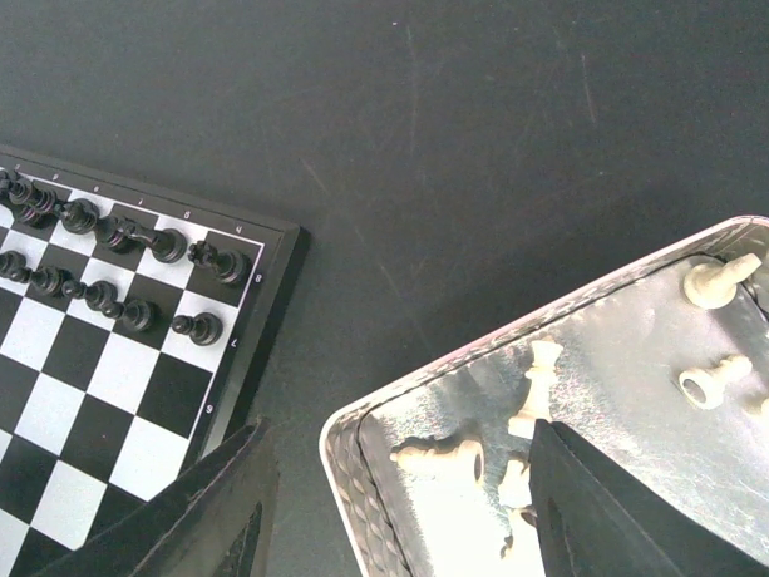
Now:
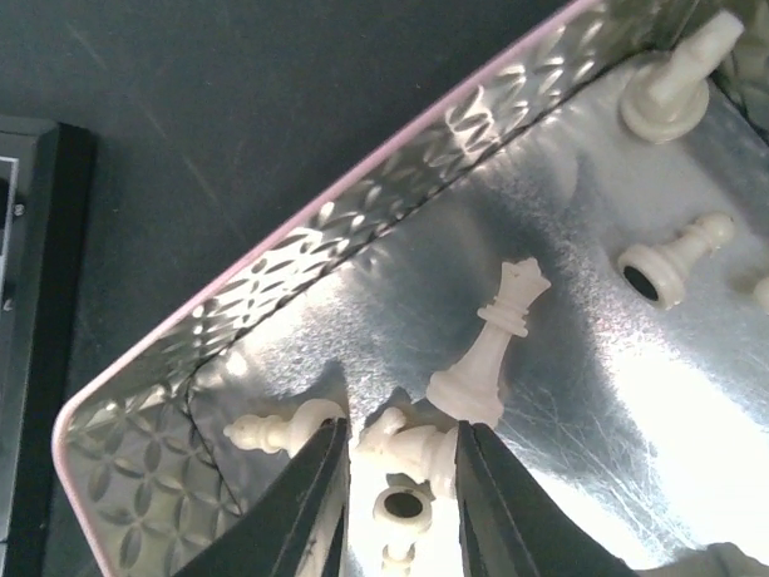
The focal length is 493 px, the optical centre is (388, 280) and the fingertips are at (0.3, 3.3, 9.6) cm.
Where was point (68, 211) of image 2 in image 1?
[287, 284]
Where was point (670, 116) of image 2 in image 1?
[715, 296]
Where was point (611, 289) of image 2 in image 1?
[671, 392]
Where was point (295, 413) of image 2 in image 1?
[456, 447]
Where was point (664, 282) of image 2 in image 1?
[710, 391]
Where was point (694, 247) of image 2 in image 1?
[727, 373]
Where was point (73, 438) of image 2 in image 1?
[326, 445]
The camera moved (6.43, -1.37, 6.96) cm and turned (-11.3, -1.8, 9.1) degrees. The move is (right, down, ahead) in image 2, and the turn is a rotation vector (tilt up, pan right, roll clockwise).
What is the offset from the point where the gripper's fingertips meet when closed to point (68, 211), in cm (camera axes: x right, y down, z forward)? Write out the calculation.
In image 1: (287, 284)
Lens distortion: small
With the camera's turn undone = (287, 284) rotated by (11.3, 1.8, -9.1) degrees = (296, 201)
Parallax in x = 296 - 68 = 228 px
Pixels from centre = 296 - 388 = -92 px
Depth = (focal length * move right - pixels from centre * move ahead) / parallax = (493 * 6.43 - (-92) * 6.96) / 228 = (3169.99 - (-640.32)) / 228 = 3810.31 / 228 = 16.7 cm
Right of the camera: about -11.0 cm
Down from the camera: about -2.4 cm
Offset = (right, down, depth) - fingertips = (-11.0, -2.4, 16.7) - (0.3, 3.3, 9.6) = (-11.3, -5.7, 7.1) cm
Between the fingers? no
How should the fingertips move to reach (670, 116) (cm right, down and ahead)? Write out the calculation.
In image 1: (715, 296)
Lens distortion: too large to triangulate
Estimated depth: about 10.5 cm
Right of the camera = (x - centre x) * depth / focal length = (670 - 388) * 10.5 / 493 = 6.0 cm
Down from the camera = (y - centre y) * depth / focal length = (116 - 280) * 10.5 / 493 = -3.5 cm
Offset = (right, down, depth) - fingertips = (6.0, -3.5, 10.5) - (0.3, 3.3, 9.6) = (5.7, -6.8, 0.9) cm
Between the fingers? no
